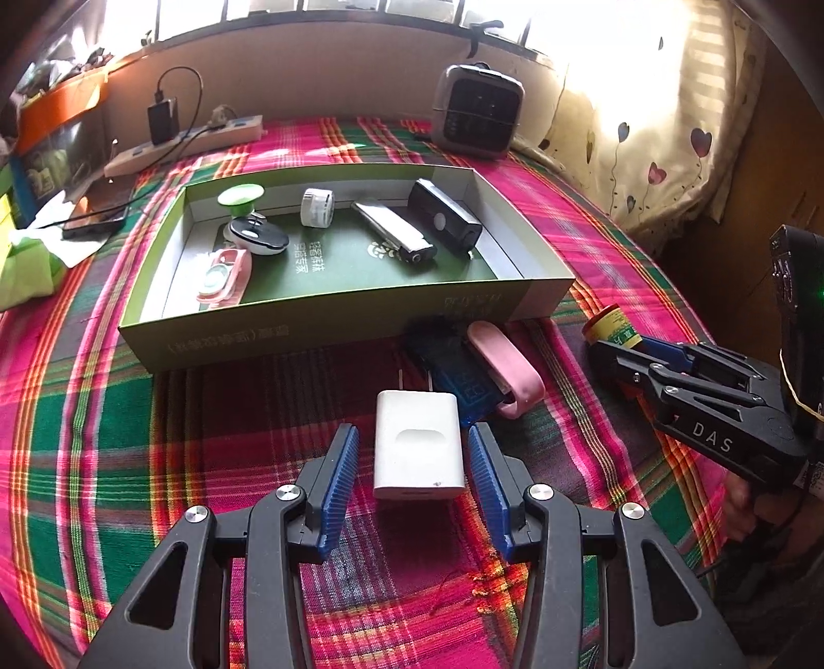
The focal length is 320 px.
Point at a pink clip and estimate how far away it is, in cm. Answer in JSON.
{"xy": [513, 372], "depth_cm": 13.5}
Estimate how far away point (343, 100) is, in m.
0.425
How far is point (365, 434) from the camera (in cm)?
13.1
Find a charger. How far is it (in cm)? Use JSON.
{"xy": [418, 458], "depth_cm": 10.8}
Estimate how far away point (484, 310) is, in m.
0.167
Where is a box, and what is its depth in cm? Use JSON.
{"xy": [293, 303], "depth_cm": 12.0}
